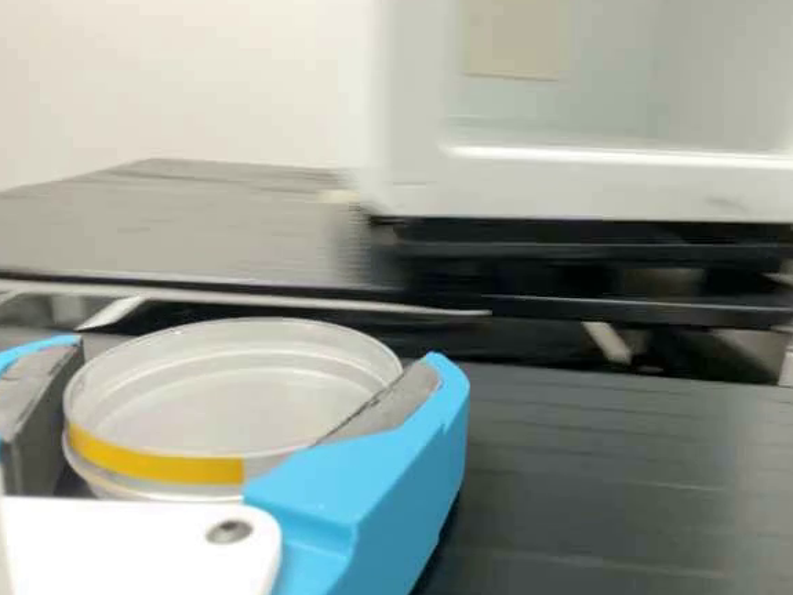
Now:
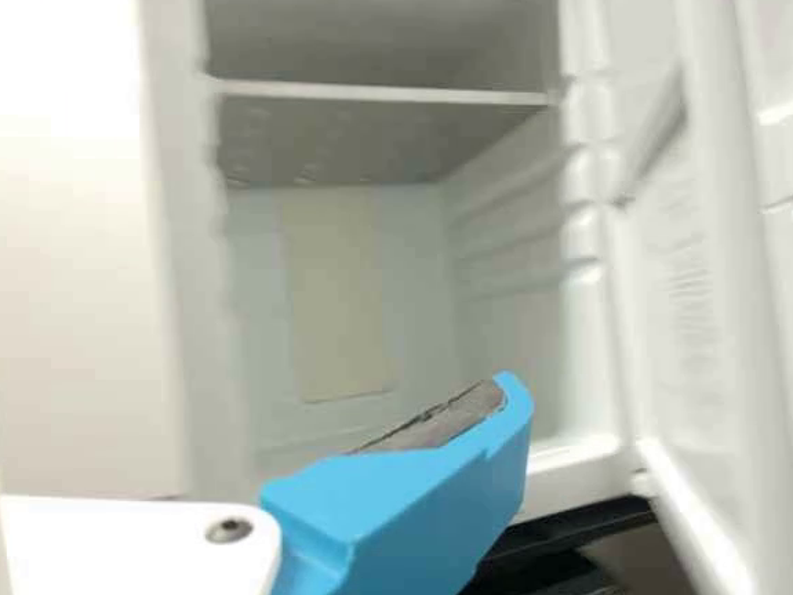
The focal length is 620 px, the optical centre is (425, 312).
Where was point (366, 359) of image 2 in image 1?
[538, 35]
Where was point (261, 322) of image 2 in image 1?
out of view
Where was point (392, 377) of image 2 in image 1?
[561, 66]
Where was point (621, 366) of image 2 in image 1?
out of view
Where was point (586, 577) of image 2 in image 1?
[776, 295]
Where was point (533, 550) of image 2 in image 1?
[722, 254]
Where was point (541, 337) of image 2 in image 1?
[788, 28]
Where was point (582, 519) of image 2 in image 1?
[787, 238]
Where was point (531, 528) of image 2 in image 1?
[725, 233]
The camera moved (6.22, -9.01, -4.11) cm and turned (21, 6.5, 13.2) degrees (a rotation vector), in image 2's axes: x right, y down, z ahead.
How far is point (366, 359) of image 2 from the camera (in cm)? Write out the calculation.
Same point in image 1: (538, 35)
Lens distortion: small
Corrected for the turn = (538, 35) rotated by (-21, -6.5, -13.2) degrees = (425, 270)
Shift in y = 270 - 359 = -89 px
Pixels from centre = 270 - 312 = -42 px
Depth = (focal length × move down - pixels from centre × move ahead) / shift = (620 × (-9.01) - (-42) × (-4.11)) / (-89) = (-5586.2 - 172.62) / (-89) = -5758.82 / (-89) = 64.7 cm
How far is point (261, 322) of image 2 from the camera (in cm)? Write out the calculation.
Same point in image 1: out of view, so can't triangulate
Depth ≈ 62.6 cm
